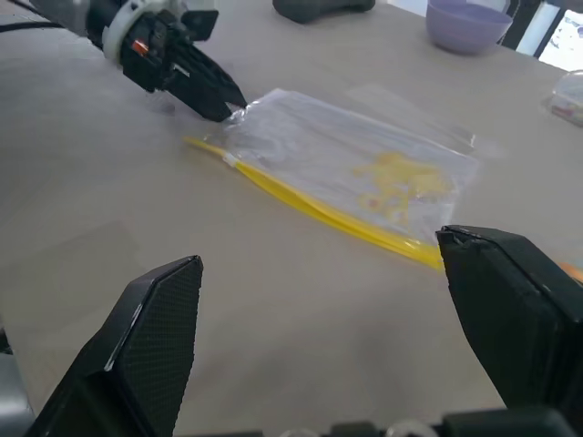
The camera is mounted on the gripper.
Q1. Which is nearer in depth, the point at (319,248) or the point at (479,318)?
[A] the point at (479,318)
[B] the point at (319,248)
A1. [A] the point at (479,318)

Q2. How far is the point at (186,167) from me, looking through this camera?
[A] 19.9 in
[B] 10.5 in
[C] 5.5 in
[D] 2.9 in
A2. [B] 10.5 in

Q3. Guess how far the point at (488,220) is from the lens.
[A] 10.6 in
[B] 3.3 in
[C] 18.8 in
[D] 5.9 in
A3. [A] 10.6 in

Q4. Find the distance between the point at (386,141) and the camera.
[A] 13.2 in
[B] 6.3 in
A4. [A] 13.2 in

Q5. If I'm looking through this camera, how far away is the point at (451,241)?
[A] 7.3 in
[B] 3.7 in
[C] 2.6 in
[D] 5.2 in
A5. [B] 3.7 in

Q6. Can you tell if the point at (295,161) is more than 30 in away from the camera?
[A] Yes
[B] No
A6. [B] No

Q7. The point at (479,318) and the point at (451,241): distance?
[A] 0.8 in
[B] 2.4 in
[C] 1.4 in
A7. [A] 0.8 in

